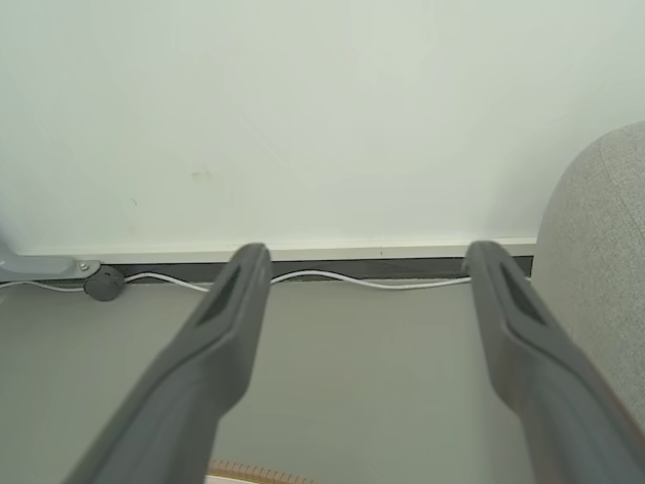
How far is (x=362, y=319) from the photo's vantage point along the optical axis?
664mm

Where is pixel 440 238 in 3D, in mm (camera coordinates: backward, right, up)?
(-668, 157, 4)

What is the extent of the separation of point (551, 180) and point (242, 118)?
1.225 feet

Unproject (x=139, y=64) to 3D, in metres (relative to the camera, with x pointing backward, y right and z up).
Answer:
(-0.582, -0.209, 0.204)

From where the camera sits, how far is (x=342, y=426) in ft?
1.811

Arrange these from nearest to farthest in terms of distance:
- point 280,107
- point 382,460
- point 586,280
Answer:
point 586,280, point 382,460, point 280,107

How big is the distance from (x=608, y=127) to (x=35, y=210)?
765 mm

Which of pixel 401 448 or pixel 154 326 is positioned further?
pixel 154 326

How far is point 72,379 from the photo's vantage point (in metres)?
0.672

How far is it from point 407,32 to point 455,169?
17.3cm

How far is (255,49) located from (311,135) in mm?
116

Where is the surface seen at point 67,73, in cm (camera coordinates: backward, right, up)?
(-60.5, -30.2, 20.0)

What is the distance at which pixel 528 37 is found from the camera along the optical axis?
489 millimetres

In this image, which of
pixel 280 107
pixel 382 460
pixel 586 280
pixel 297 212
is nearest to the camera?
pixel 586 280

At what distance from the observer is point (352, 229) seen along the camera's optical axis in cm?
68.5

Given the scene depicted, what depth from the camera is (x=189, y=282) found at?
77.4 cm

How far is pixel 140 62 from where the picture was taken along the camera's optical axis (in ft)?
1.904

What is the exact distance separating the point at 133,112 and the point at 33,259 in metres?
0.323

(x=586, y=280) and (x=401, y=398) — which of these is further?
(x=401, y=398)

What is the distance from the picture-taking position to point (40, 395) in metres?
0.660

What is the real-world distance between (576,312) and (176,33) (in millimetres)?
482

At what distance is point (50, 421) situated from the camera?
626mm

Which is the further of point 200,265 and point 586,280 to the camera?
point 200,265
